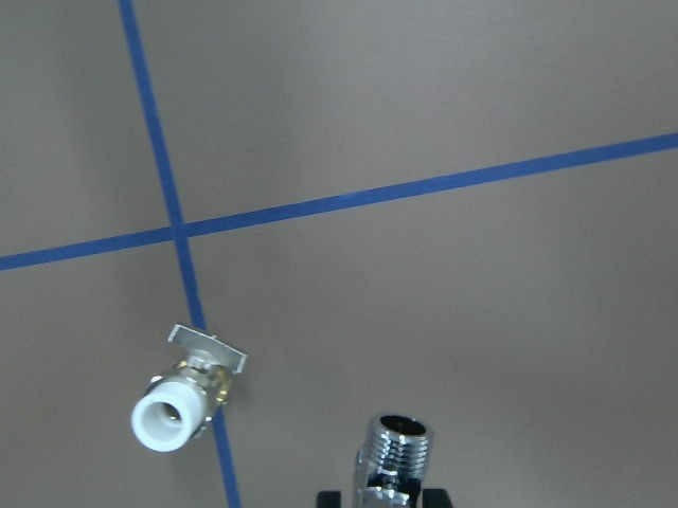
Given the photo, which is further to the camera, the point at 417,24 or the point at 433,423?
the point at 433,423

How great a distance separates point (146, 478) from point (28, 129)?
0.870 ft

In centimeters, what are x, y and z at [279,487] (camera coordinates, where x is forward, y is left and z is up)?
(35.1, 4.3, -16.9)

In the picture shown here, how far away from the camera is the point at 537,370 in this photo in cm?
33.2

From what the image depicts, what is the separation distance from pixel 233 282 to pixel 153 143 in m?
0.111

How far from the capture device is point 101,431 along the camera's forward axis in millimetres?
357

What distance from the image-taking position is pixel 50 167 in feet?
1.130

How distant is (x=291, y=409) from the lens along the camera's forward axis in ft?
1.135

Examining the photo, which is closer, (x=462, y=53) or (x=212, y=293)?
(x=462, y=53)

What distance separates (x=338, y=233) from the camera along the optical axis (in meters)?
0.334

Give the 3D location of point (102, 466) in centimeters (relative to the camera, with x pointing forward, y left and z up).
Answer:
(35.9, 17.5, -15.8)

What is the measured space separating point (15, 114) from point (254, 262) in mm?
199

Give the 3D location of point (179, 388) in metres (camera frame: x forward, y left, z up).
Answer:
(0.281, 0.092, -0.079)

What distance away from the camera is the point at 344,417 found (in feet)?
1.128

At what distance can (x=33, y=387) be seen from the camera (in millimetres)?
358

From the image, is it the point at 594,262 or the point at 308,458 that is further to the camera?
the point at 308,458

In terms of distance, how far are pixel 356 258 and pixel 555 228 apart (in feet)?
0.439

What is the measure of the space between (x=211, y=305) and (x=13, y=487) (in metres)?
0.211

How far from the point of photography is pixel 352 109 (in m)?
0.327

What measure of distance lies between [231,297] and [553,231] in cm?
22.3

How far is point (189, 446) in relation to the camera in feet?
1.160
